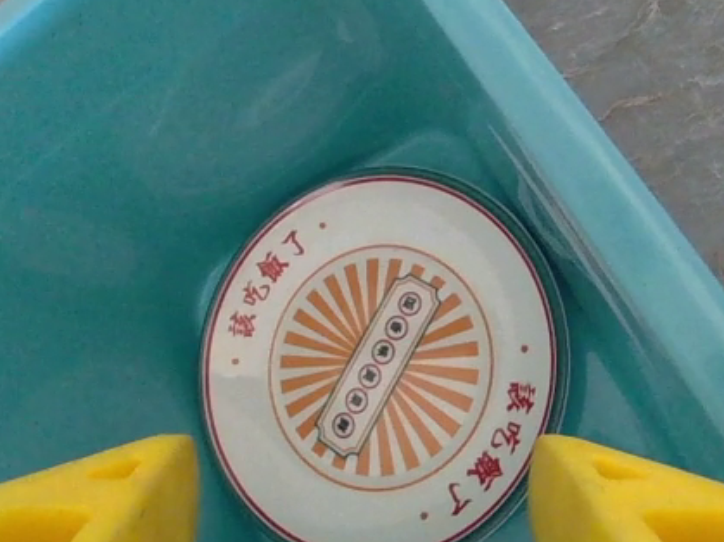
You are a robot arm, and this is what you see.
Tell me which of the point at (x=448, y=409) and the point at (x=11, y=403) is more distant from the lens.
The point at (x=448, y=409).
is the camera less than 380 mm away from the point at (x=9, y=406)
Yes.
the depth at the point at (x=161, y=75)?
257 mm.
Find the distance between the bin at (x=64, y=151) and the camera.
267 mm.
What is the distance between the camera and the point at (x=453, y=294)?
306 mm.
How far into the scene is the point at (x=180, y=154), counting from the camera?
298 mm.
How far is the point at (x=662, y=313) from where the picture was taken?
114 mm.
